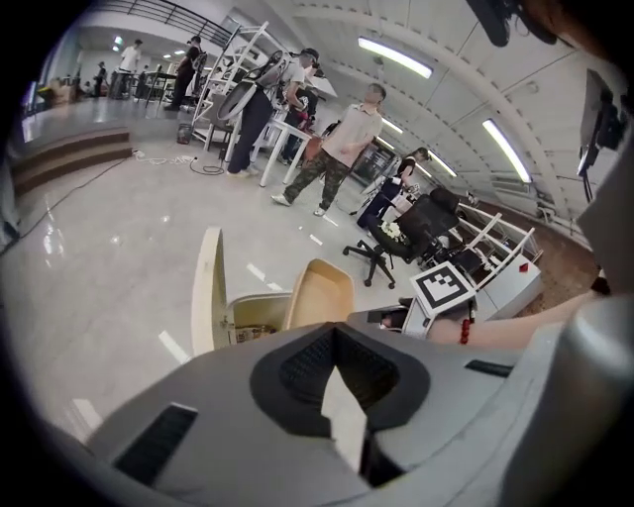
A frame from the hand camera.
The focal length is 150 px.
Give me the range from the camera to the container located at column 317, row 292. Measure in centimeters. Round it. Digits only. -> 28
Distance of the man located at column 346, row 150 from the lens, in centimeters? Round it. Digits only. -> 119
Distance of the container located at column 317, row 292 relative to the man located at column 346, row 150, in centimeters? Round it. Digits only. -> 134
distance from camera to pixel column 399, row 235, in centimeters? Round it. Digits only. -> 117
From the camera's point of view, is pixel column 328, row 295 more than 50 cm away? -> No.
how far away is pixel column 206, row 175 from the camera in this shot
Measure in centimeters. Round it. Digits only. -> 118
